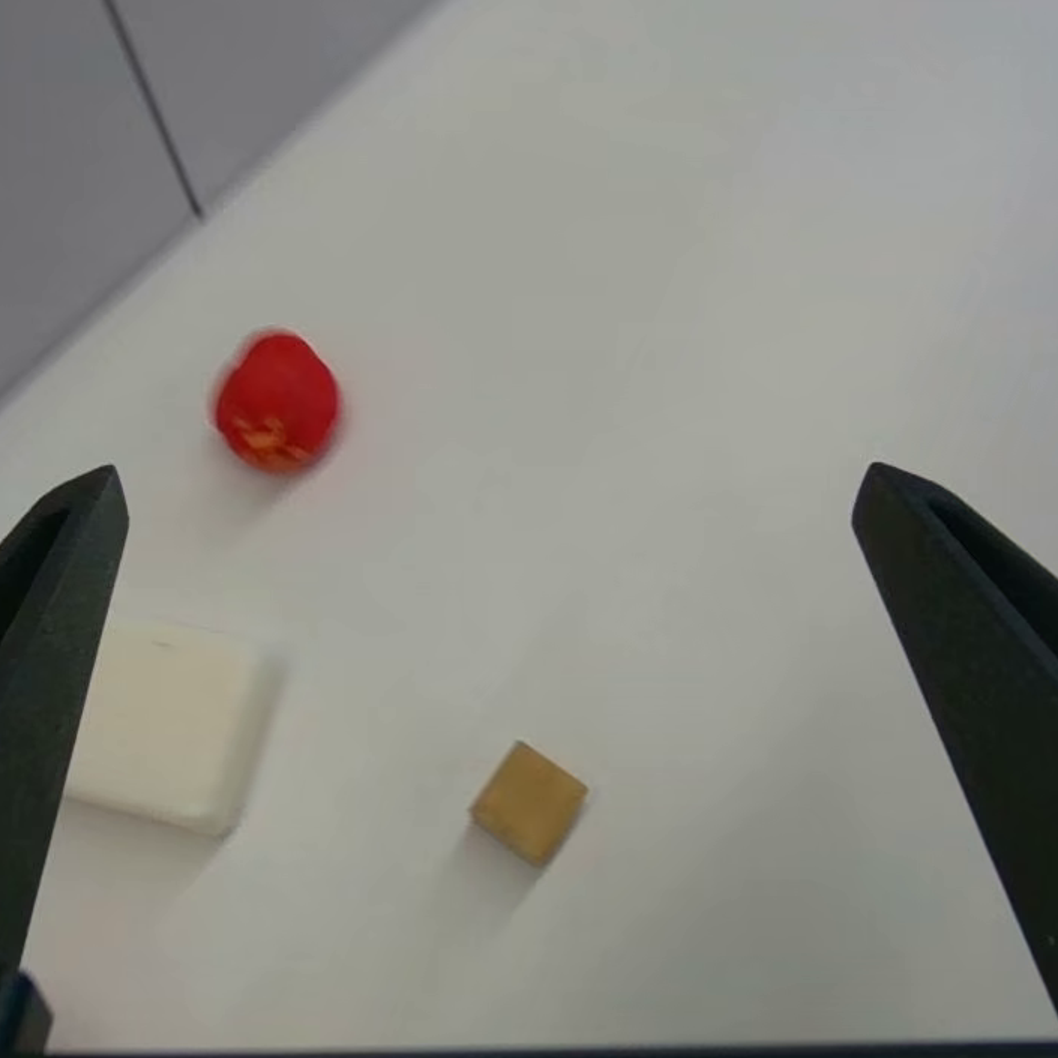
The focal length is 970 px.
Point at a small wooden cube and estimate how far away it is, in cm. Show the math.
Pixel: (525, 809)
Edge pixels: (491, 777), (568, 831)
Size in the image = √((568 - 491)² + (831 - 777)²) = 94 px
Real size ≈ 2.9 cm
Depth = focal length × real size / size in the image = 970 × 2.9 / 94 = 29.9 cm
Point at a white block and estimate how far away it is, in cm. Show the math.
Pixel: (185, 686)
Edge pixels: (148, 817), (199, 629)
Size in the image = √((199 - 148)² + (817 - 629)²) = 195 px
Real size ≈ 6.2 cm
Depth = focal length × real size / size in the image = 970 × 6.2 / 195 = 30.8 cm
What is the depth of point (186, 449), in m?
0.390
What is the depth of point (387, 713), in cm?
33.5
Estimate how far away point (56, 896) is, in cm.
32.4
